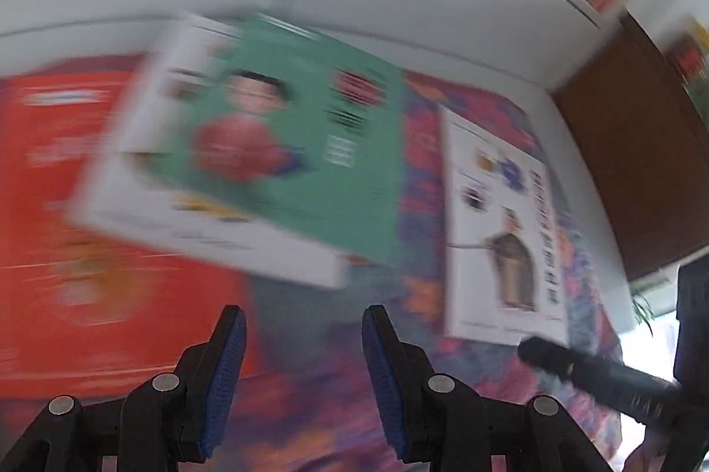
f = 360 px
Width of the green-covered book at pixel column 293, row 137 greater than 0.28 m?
no
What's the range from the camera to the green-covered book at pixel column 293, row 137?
0.252 m
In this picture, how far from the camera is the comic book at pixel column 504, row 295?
0.264 m
